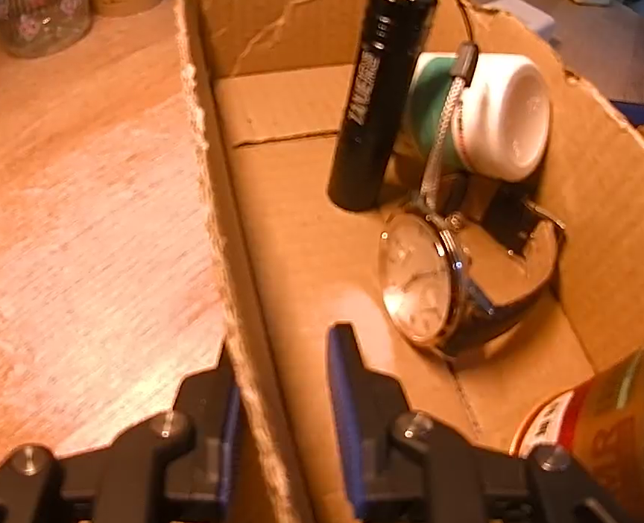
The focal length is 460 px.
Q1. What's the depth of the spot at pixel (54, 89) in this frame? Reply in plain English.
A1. The spot at pixel (54, 89) has a depth from the camera of 8.0 inches.

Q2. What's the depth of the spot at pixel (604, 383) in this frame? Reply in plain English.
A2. The spot at pixel (604, 383) has a depth from the camera of 3.6 inches.

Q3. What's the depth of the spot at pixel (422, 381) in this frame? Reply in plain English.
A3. The spot at pixel (422, 381) has a depth from the camera of 5.4 inches.

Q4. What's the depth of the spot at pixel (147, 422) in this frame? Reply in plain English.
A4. The spot at pixel (147, 422) has a depth from the camera of 3.0 inches.

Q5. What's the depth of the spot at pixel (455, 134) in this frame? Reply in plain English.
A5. The spot at pixel (455, 134) has a depth from the camera of 5.5 inches.

